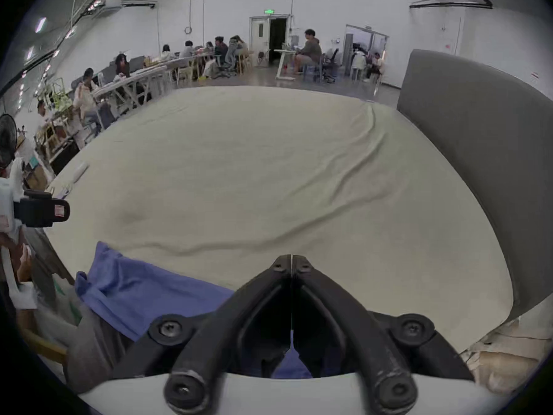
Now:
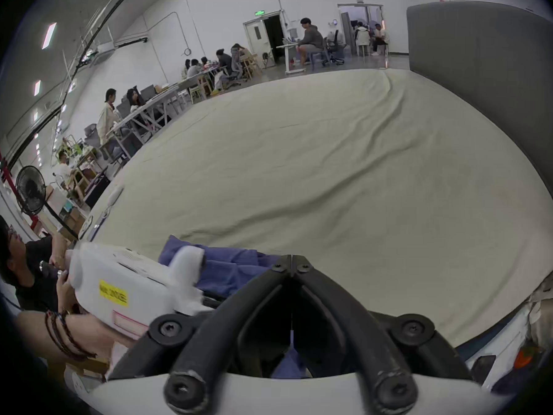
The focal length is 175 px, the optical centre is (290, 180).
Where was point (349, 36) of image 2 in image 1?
[347, 58]
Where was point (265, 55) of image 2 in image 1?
[261, 54]
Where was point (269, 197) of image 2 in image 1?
[231, 224]
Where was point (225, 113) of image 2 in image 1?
[205, 111]
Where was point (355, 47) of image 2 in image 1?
[349, 69]
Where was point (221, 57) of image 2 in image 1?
[218, 45]
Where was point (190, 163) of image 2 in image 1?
[159, 161]
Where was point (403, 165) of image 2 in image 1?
[366, 216]
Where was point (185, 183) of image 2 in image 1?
[150, 183]
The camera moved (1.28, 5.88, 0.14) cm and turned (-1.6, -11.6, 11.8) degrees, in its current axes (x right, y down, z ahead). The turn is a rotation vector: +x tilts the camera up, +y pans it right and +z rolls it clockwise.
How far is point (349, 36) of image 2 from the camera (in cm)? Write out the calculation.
Same point in image 1: (347, 58)
Lens distortion: too large to triangulate
Estimated depth ≈ 461.2 cm
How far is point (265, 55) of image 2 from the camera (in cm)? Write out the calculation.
Same point in image 1: (261, 54)
Lens distortion: too large to triangulate
Estimated depth ≈ 539.3 cm
